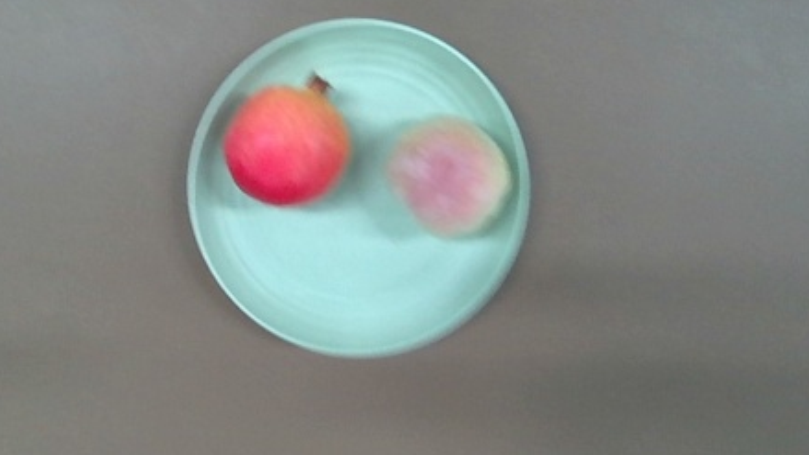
<question>Test: the fruit @ <286, 142> width greater than 3.9 cm?</question>
<answer>Yes</answer>
<question>the green plate, width</question>
<answer>I'd estimate 22.6 cm.</answer>
<question>What's the distance to the fruit @ <286, 142> from the camera position?</question>
<answer>The fruit @ <286, 142> sits about 42.5 cm away.</answer>
